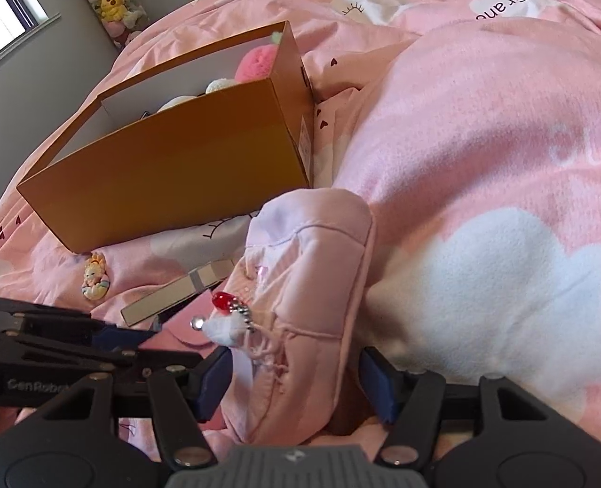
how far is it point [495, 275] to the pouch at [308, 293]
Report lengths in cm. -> Somewhere around 6.3 centimetres.
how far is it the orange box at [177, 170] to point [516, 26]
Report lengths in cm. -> Somewhere around 28.3 centimetres.
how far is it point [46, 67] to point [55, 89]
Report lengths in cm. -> Somewhere around 14.3 centimetres.
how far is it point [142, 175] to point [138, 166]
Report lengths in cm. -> Somewhere around 0.9 centimetres.
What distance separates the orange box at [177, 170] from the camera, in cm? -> Depth: 27.8 centimetres.
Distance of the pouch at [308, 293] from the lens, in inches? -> It's roughly 4.7 inches from the lens.
